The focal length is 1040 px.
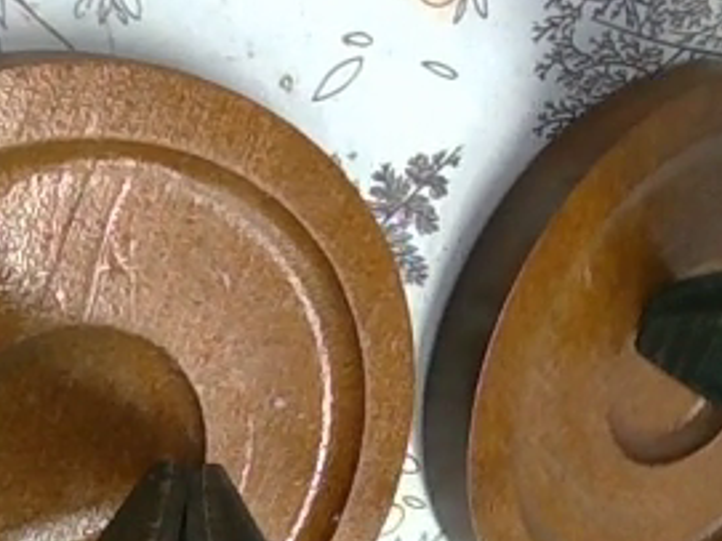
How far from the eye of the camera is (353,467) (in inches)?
6.23

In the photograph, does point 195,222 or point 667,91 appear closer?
point 195,222

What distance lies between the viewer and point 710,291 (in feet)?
0.58

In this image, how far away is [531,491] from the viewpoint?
18.4 cm

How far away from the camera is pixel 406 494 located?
0.18 metres

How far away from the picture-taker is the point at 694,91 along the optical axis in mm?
177

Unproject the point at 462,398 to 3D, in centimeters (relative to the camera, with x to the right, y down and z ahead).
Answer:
(1.6, 2.1, 17.0)

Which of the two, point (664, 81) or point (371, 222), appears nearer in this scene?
point (371, 222)

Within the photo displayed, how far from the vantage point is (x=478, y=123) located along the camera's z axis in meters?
0.17

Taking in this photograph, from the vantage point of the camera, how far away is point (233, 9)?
0.14 metres

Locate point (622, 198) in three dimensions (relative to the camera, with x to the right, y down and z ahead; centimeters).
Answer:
(4.1, -1.1, 17.6)

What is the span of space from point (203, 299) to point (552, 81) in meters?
0.07

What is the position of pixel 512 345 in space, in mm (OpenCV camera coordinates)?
(24, 12, 171)

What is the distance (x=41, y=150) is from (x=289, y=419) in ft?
0.18

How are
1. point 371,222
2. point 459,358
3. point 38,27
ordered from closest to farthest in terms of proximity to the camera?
point 38,27, point 371,222, point 459,358

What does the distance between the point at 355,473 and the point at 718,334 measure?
6.3 centimetres

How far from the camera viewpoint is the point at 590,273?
0.582 feet

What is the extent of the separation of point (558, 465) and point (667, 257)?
0.04m

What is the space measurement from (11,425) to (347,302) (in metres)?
0.05

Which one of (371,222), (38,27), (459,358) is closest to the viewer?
(38,27)

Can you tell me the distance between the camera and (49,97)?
0.12 m

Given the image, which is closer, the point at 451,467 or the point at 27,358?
the point at 27,358

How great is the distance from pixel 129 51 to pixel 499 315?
0.07m
